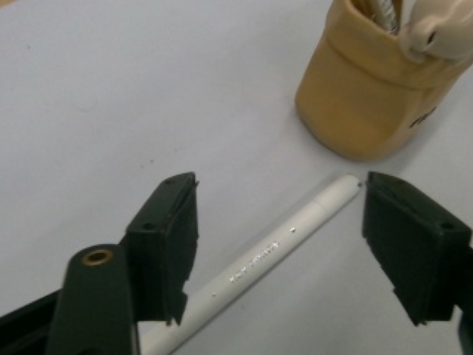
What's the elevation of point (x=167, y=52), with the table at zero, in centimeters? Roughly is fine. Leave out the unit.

0

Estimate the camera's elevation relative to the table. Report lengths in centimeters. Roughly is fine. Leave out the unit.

16

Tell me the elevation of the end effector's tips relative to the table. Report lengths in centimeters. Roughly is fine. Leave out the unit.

6

